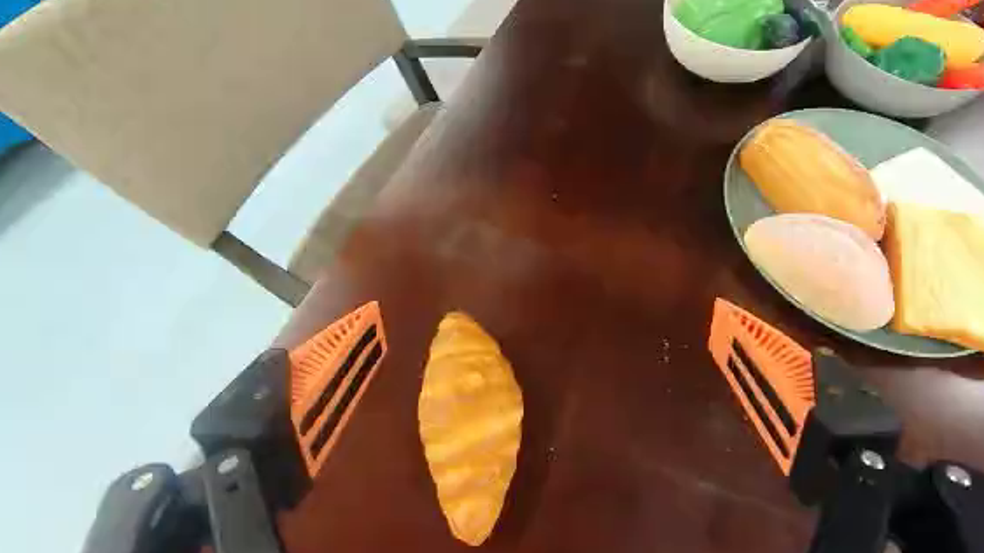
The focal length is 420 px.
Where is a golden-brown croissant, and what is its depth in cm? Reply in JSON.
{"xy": [470, 431], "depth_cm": 26.0}
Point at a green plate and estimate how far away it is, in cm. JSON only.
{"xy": [743, 207], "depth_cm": 38.8}
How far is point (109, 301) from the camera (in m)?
1.136
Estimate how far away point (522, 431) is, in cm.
29.8
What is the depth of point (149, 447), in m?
0.944
